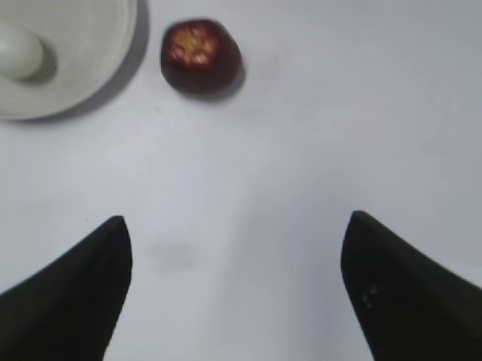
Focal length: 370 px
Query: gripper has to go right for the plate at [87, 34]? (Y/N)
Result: N
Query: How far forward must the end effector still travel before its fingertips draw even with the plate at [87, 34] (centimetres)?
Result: approximately 24.1 cm
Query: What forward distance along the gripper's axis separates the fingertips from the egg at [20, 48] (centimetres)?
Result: approximately 21.0 cm
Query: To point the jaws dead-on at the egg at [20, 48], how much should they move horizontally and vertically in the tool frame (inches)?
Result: 6.6 in left, 1.5 in up
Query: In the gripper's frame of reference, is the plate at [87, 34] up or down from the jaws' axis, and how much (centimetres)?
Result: 4.5 cm up
